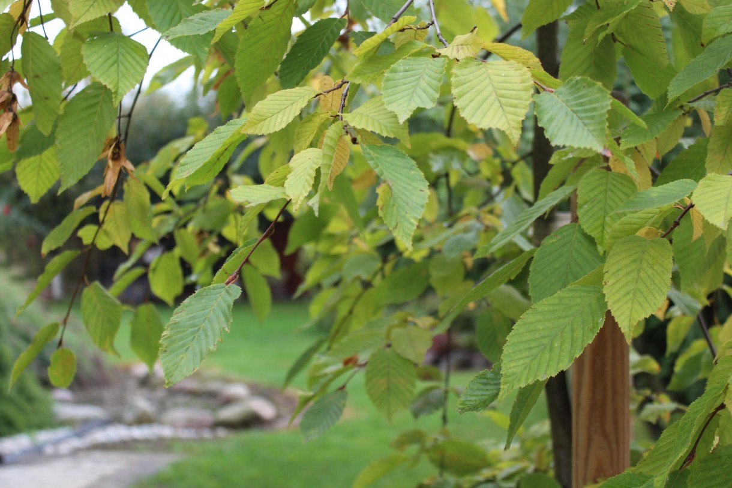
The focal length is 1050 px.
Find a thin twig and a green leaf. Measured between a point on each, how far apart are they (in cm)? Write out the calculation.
Thin twig: at (256, 245), depth ≈ 68.4 cm
Green leaf: at (551, 335), depth ≈ 66.6 cm
Gap in the image plane ≈ 19.7 cm
Depth gap = 68.4 − 66.6 = 1.8 cm
Distance = √(gap in the image plane² + depth gap²) = √(19.7² + 1.8²) = 19.8 cm
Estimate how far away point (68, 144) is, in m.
0.810
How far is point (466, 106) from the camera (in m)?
0.639
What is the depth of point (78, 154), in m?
0.808
